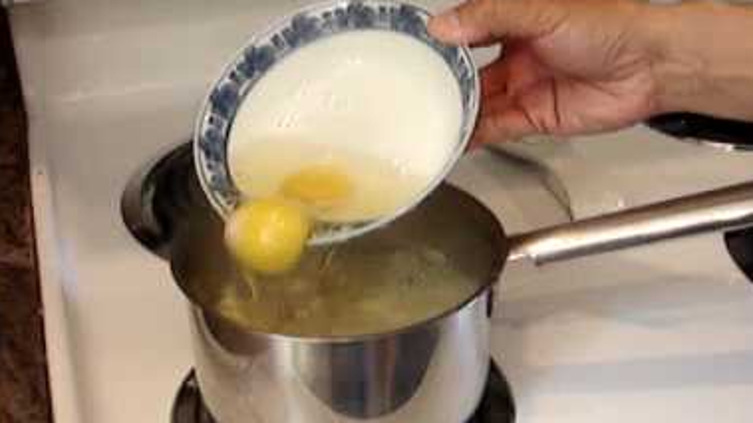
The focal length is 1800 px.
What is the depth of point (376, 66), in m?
1.052
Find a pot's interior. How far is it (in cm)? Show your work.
Pixel: (350, 273)
Endpoints: (183, 288), (501, 257)
Size in the image = sqrt((501 - 183)^2 + (288 - 257)^2) = 320 px
True size: about 17.9 cm
Distance = focal length * true size / size in the image = 1800 * 17.9 / 320 = 100.7 cm
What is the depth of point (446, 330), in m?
0.903
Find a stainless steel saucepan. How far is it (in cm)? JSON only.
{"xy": [416, 358], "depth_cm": 89.9}
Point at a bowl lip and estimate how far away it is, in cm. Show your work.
Pixel: (279, 28)
Endpoints: (195, 122), (479, 82)
Size in the image = sqrt((479 - 195)^2 + (122 - 82)^2) = 287 px
True size: about 15.9 cm
Distance = focal length * true size / size in the image = 1800 * 15.9 / 287 = 99.7 cm
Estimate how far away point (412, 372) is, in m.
0.902
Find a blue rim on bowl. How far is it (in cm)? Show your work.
Pixel: (287, 46)
Endpoints: (193, 141), (461, 46)
Size in the image = sqrt((461 - 193)^2 + (141 - 46)^2) = 284 px
True size: about 16.3 cm
Distance = focal length * true size / size in the image = 1800 * 16.3 / 284 = 103.3 cm
